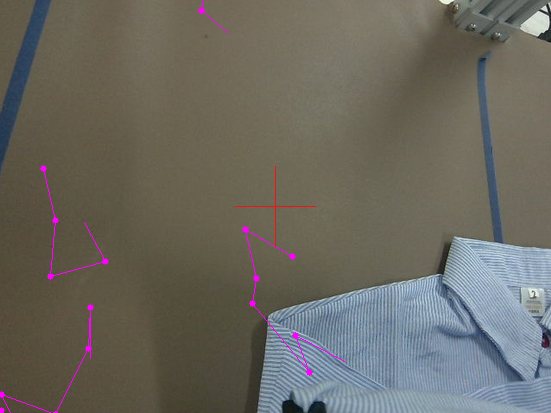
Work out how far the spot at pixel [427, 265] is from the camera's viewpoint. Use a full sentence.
The picture puts the spot at pixel [427, 265] at a depth of 32.8cm.

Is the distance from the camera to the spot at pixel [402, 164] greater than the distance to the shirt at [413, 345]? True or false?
true

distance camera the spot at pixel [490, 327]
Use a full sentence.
The camera sees the spot at pixel [490, 327] at a depth of 32.0cm.

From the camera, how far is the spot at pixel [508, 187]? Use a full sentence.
The scene depth at the spot at pixel [508, 187] is 37.8cm.

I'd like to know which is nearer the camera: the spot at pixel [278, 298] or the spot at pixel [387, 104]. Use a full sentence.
Of the spot at pixel [278, 298] and the spot at pixel [387, 104], the shallower in depth is the spot at pixel [278, 298].

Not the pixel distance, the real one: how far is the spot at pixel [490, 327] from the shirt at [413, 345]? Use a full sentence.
The real-world distance between the spot at pixel [490, 327] and the shirt at [413, 345] is approximately 7.1cm.

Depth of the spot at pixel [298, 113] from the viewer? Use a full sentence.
The scene depth at the spot at pixel [298, 113] is 33.1cm.

